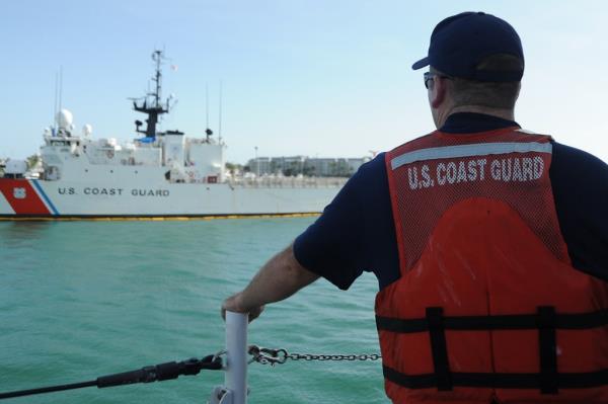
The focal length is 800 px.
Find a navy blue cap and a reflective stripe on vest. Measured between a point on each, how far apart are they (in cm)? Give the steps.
Navy blue cap: pixel (472, 47), depth ≈ 163.2 cm
Reflective stripe on vest: pixel (467, 152), depth ≈ 160.9 cm
Gap in the image plane ≈ 21.6 cm
Depth gap = 163.2 - 160.9 = 2.3 cm
Distance = √(gap in the image plane² + depth gap²) = √(21.6² + 2.3²) = 21.7 cm
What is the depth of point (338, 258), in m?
1.726
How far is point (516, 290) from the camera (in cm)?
152.8
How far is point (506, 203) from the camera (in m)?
1.569
